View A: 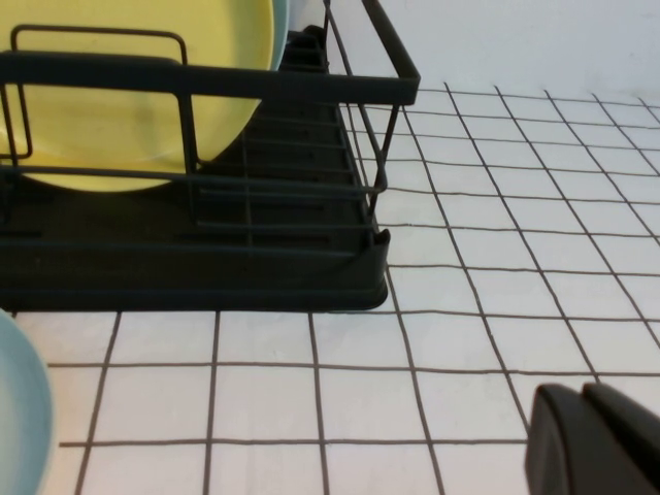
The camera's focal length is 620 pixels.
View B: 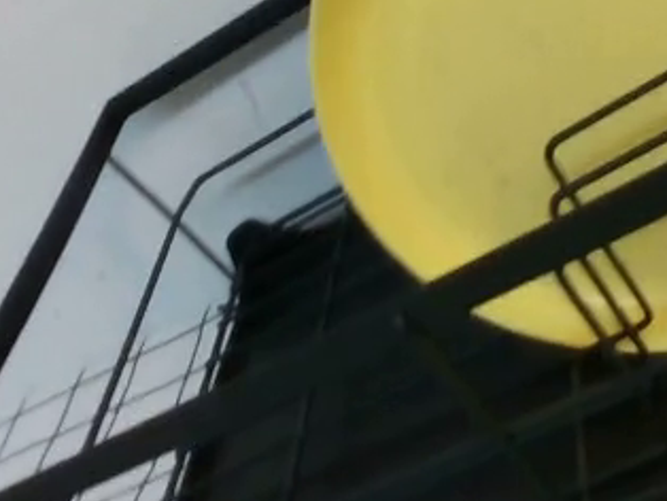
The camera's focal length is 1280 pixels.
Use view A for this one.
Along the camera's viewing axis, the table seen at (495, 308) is 34.8 cm out.
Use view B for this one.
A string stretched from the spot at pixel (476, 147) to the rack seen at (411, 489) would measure 12.2 cm.
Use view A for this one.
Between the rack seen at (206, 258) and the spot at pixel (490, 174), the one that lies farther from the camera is the spot at pixel (490, 174).
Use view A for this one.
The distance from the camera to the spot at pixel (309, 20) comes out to 51.9 cm.
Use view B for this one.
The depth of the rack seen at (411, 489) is 44.6 cm.
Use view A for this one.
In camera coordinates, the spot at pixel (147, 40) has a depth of 35.4 cm.
